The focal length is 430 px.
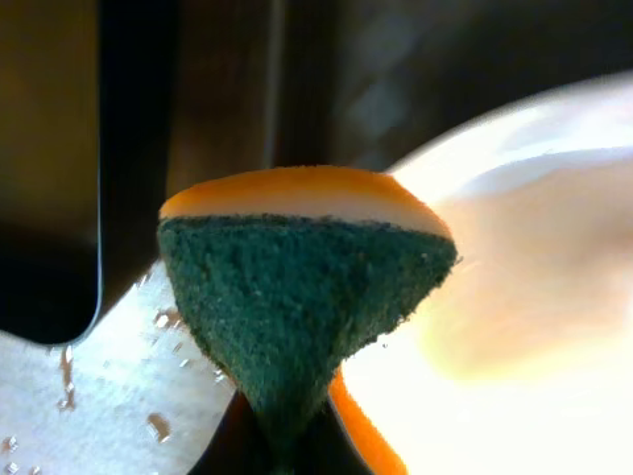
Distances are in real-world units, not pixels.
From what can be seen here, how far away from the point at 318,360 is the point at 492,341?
0.079m

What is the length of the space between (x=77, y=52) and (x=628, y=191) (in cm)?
16.4

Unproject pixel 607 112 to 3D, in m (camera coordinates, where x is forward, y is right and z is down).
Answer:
(0.104, 0.068, -0.029)

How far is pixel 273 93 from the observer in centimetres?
12.3

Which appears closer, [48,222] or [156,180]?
[156,180]

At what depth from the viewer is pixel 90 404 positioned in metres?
0.184

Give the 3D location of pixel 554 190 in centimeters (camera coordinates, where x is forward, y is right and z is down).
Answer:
(11.2, 6.0, -1.2)

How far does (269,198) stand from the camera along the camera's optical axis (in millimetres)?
67

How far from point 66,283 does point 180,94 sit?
0.081 meters

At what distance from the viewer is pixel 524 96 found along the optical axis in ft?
0.352

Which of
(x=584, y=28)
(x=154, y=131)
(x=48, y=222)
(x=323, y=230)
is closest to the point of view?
(x=323, y=230)

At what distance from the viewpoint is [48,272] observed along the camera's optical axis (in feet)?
0.519

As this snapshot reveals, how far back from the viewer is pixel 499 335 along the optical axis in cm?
12.6

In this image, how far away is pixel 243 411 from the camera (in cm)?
7.2

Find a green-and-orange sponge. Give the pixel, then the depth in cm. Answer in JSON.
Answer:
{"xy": [298, 304], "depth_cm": 6.5}

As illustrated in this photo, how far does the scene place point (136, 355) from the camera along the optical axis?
0.550ft

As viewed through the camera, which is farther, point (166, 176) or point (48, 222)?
point (48, 222)

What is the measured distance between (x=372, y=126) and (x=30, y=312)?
11.6 centimetres
